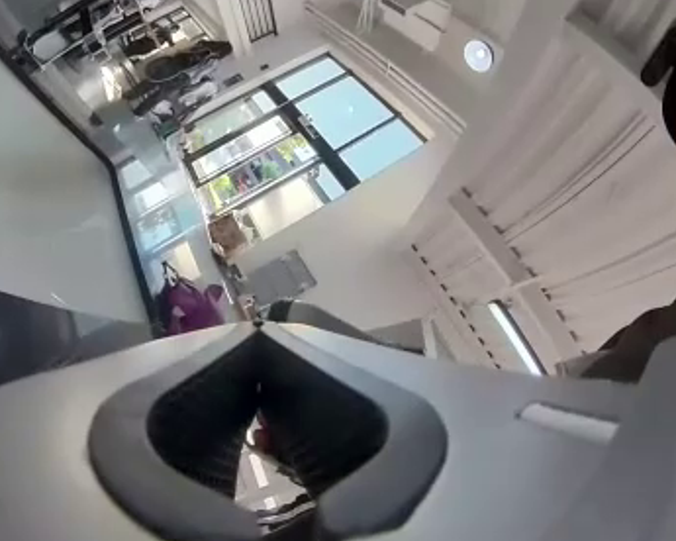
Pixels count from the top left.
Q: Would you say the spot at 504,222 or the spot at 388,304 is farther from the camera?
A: The spot at 388,304
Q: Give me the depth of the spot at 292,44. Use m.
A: 5.09 meters
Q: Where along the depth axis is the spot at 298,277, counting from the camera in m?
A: 4.34 meters
